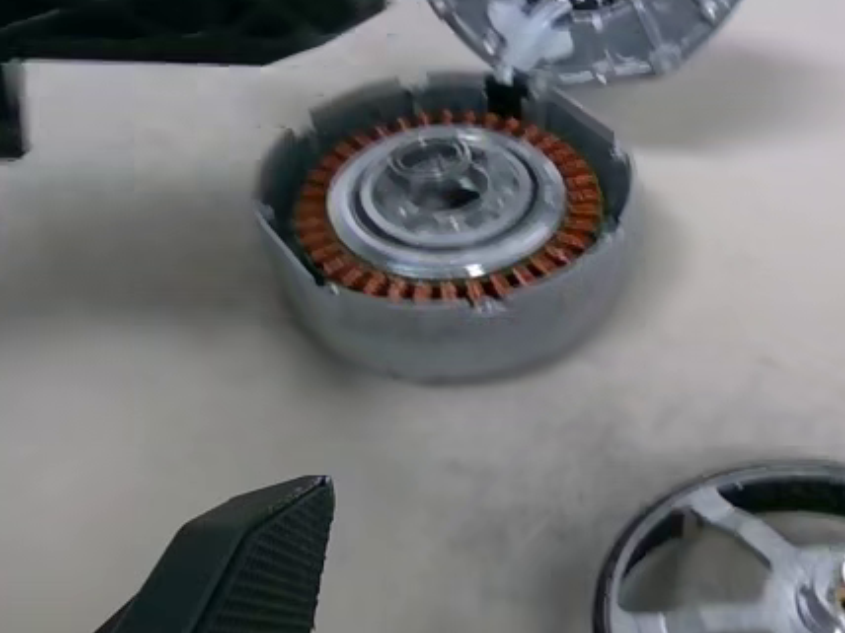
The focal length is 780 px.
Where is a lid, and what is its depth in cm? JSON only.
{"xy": [567, 12], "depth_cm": 20.3}
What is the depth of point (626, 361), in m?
0.19
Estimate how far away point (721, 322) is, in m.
0.19
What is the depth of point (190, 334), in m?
0.20
